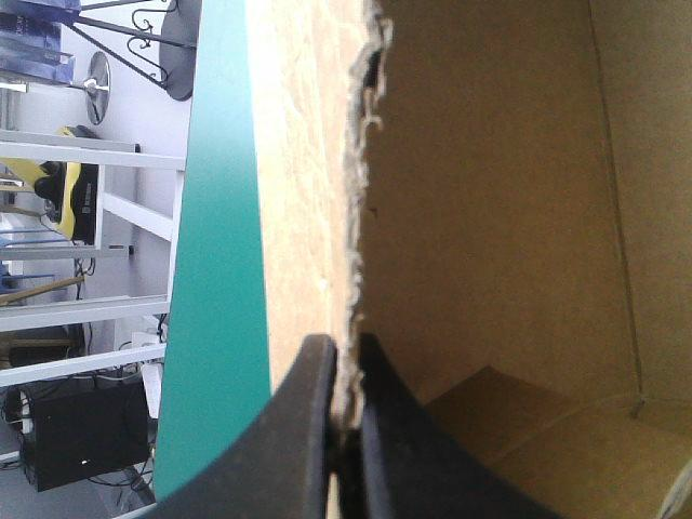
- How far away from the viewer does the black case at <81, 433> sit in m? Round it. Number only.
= 2.2
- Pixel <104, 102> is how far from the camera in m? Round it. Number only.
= 2.9
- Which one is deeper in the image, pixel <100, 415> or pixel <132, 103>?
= pixel <132, 103>
